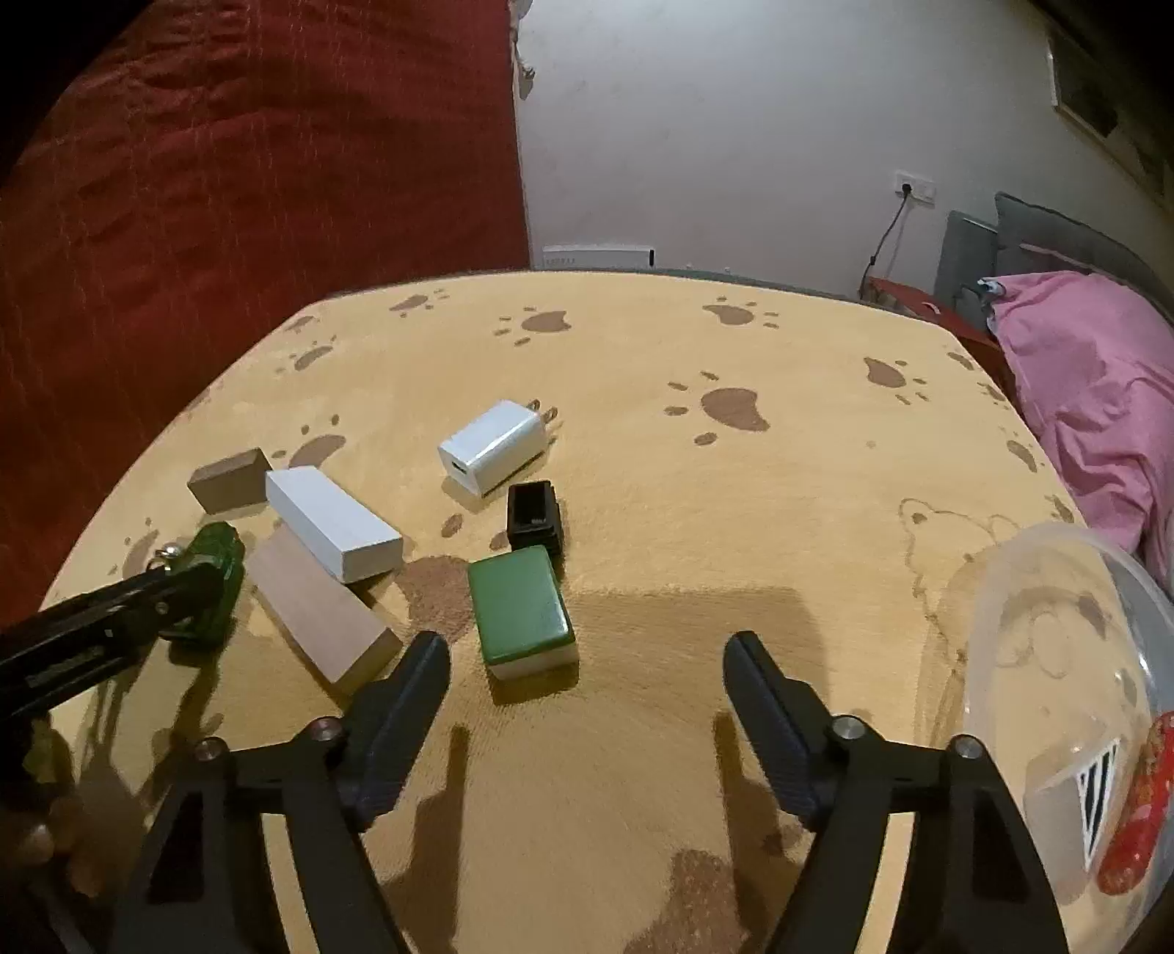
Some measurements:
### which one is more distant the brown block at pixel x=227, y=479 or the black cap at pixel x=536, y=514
The brown block.

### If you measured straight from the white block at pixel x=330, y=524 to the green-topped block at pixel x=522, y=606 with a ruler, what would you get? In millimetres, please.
90 mm.

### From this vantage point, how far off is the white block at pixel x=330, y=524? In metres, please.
0.162 m.

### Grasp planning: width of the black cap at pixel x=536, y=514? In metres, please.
0.020 m.

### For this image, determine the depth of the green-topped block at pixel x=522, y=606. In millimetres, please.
140 mm.

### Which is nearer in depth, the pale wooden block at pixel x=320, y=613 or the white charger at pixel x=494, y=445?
The pale wooden block.

